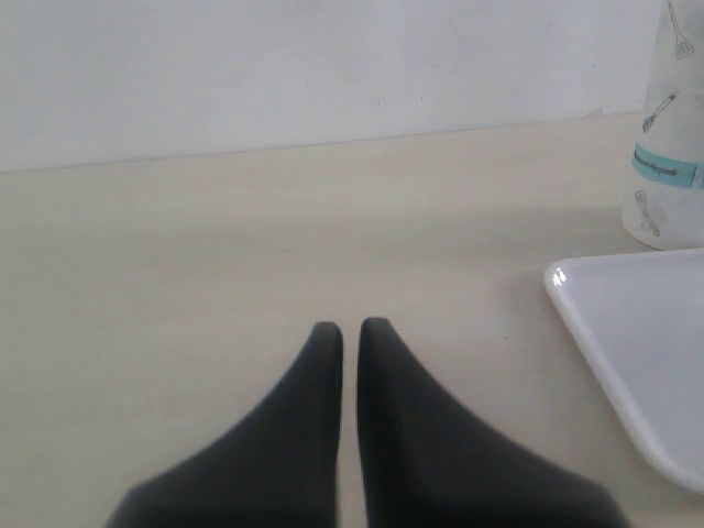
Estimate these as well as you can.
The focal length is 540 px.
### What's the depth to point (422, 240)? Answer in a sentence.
The distance from the camera to point (422, 240) is 18.2 inches.

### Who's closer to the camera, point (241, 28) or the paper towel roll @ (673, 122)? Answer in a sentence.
Between point (241, 28) and the paper towel roll @ (673, 122), the one closer to the camera is the paper towel roll @ (673, 122).

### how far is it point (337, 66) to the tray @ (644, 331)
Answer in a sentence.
The distance separating point (337, 66) and the tray @ (644, 331) is roughly 16.0 inches.

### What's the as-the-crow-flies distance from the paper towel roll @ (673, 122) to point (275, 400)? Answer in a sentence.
The real-world distance between the paper towel roll @ (673, 122) and point (275, 400) is approximately 16.1 inches.

